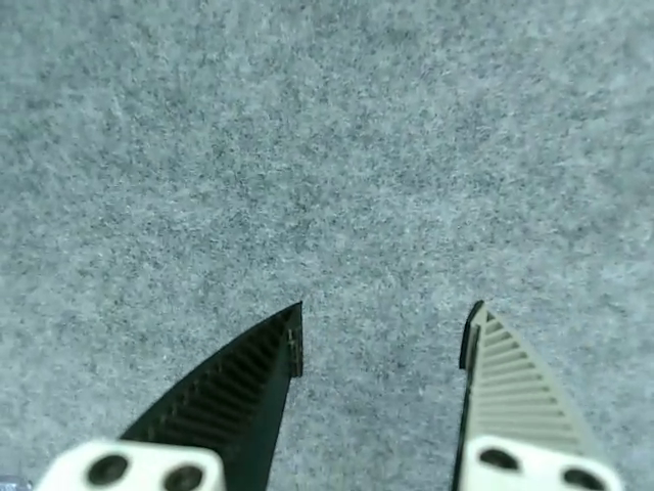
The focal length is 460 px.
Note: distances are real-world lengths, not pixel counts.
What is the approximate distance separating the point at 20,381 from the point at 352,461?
0.440 ft

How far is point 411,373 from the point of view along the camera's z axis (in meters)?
0.159

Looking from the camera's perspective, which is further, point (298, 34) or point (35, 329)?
point (35, 329)

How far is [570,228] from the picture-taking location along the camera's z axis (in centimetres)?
13.8

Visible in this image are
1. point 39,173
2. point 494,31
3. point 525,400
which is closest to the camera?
point 525,400

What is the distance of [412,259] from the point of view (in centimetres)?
14.5

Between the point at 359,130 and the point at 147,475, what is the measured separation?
10.1cm

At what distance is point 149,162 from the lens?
5.77 inches

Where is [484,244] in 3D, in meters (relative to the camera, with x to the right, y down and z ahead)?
(0.051, 0.001, 0.143)

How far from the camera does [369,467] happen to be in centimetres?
17.4

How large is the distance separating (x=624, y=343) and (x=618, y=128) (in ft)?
0.219

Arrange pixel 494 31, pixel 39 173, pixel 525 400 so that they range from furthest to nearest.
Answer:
pixel 39 173, pixel 494 31, pixel 525 400

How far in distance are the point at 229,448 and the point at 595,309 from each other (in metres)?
0.119

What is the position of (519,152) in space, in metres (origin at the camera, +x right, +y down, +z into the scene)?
(0.058, -0.025, 0.134)

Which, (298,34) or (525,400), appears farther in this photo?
(298,34)

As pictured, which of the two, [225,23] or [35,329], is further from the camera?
[35,329]

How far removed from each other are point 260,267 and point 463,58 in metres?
0.087

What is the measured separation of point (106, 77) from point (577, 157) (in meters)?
0.141

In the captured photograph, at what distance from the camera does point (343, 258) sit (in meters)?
0.148

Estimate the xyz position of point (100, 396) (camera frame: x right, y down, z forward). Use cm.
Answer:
(-8.4, 6.0, 17.9)

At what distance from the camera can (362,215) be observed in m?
0.143

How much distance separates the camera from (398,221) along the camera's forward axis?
142 millimetres

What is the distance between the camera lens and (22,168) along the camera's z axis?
155 mm
